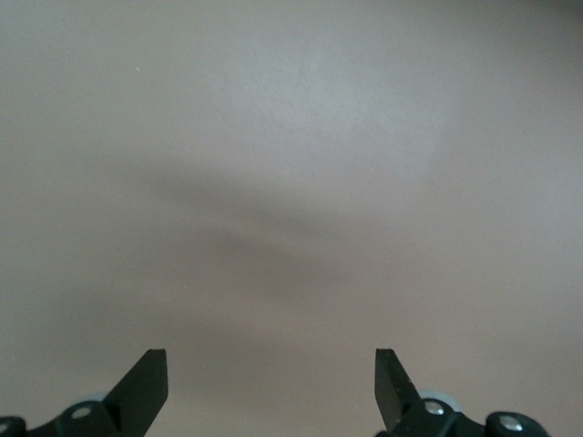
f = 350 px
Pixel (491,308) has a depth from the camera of 501 millimeters.
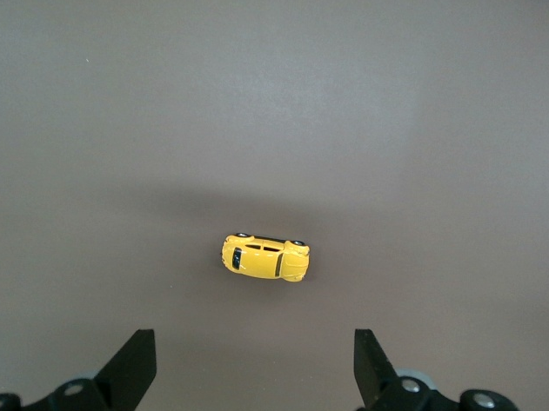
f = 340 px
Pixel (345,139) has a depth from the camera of 397 millimeters.
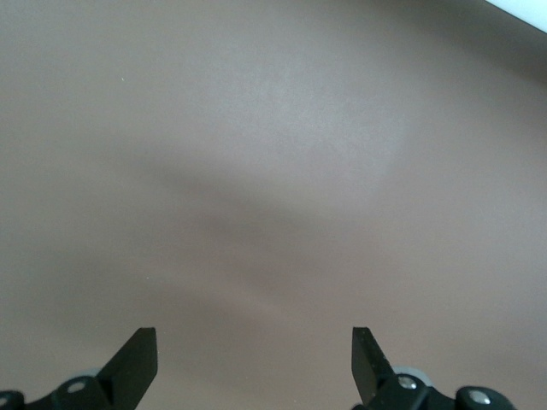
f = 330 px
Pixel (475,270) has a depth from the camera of 502 millimeters.
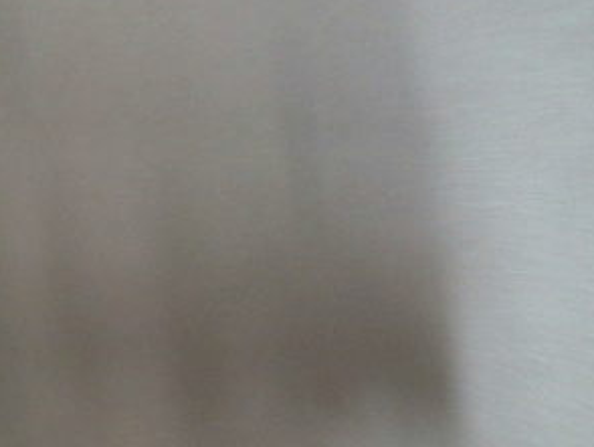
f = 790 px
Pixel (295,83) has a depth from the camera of 207 millimeters.
